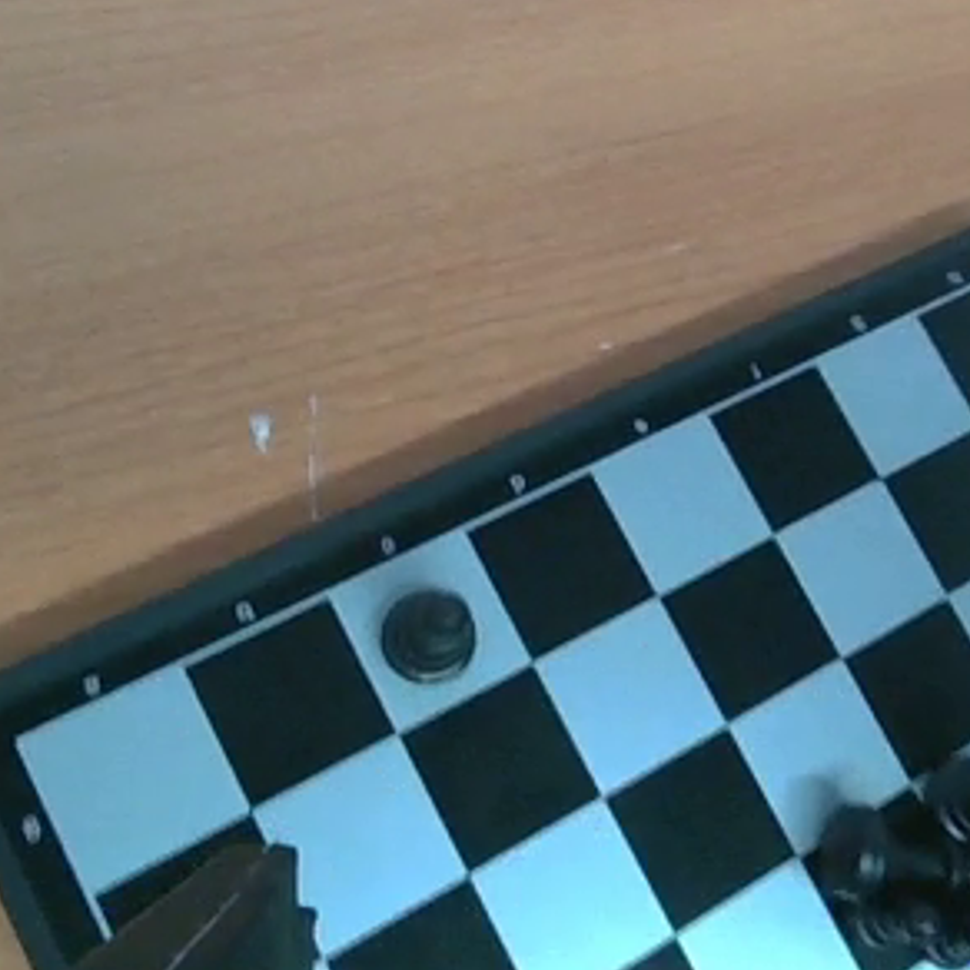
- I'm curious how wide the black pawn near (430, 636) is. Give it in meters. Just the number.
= 0.018
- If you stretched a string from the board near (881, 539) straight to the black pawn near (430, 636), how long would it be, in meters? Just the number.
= 0.108
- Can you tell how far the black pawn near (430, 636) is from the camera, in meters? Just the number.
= 0.265
